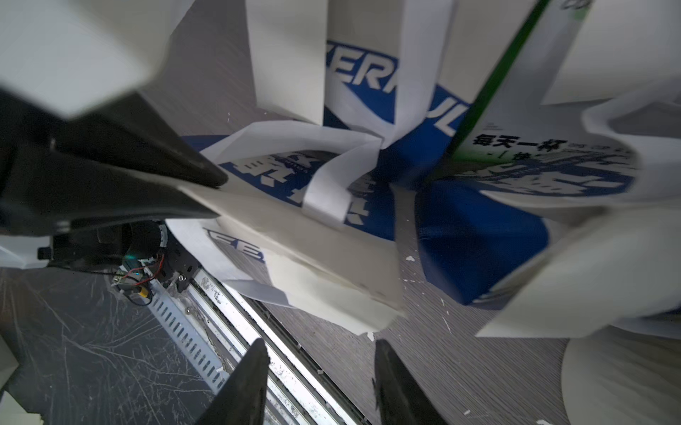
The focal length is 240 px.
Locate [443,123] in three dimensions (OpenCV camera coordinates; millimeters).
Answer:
(95, -70, 196)

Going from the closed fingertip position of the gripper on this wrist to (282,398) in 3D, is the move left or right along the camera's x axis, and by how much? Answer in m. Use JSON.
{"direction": "left", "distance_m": 0.065}

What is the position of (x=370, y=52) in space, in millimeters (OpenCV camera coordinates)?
(34, -119, 187)

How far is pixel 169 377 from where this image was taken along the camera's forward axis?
1.236ft

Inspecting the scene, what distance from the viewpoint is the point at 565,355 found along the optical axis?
280mm

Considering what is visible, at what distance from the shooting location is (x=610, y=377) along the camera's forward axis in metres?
0.27

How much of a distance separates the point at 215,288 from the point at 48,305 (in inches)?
13.74

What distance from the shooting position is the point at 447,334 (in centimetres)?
30.8

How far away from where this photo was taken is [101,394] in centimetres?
39.7

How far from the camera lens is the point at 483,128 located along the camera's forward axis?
248 mm

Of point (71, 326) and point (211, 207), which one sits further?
point (71, 326)

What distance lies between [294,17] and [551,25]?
169mm

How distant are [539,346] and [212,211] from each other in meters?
0.39

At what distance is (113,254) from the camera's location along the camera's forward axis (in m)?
0.32

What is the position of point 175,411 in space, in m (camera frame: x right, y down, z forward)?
(-0.234, 0.284, 0.367)

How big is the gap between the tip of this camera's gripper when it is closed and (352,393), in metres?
0.29

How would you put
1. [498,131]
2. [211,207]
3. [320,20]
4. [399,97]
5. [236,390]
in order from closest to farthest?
[236,390], [211,207], [320,20], [399,97], [498,131]

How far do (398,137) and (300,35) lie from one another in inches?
4.23

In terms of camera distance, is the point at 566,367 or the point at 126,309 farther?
the point at 126,309

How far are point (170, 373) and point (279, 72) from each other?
443 millimetres

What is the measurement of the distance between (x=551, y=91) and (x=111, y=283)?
2.059 ft

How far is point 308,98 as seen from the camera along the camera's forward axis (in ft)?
0.64

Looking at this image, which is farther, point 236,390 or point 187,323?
point 187,323

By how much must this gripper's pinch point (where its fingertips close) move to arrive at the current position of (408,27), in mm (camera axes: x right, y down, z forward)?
(48, -156, 49)

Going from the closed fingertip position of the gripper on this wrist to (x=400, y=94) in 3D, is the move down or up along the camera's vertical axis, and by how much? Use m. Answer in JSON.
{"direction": "up", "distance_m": 0.134}

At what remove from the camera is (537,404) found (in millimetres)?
280

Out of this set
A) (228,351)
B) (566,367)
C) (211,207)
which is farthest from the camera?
(228,351)
